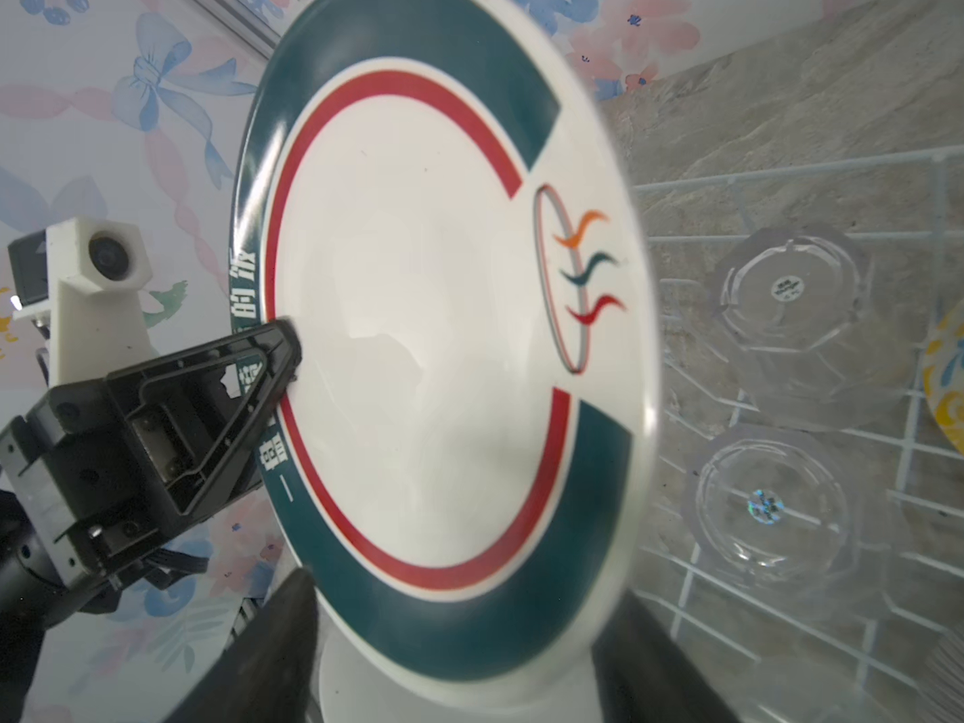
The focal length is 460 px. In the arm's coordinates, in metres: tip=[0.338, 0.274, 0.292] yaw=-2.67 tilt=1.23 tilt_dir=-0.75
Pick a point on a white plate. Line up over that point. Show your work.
White plate: at (439, 238)
Spot straight below the gripper: (497, 601)
Offset right in the picture ≈ 0.011 m (measured parallel to the ground, though from here the point appears left of the landing spot)
Offset up in the picture ≈ 0.077 m
Picture right, in the arm's axes = (cos(yaw), sin(yaw)) = (cos(-2.67), sin(-2.67)) = (-0.891, -0.454)
Picture up, in the arm's axes = (-sin(yaw), cos(yaw)) = (0.454, -0.891)
Move = offset right × picture right + offset up × picture up = 0.011 × (-0.891, -0.454) + 0.077 × (0.454, -0.891) = (0.025, -0.074) m
Goal = tip + move = (0.338, 0.274) + (0.025, -0.074) = (0.363, 0.200) m
Distance to move = √(0.025² + (-0.074)²) = 0.078 m
Already lined up (within 0.02 m)? 0.078 ≥ 0.02, so no
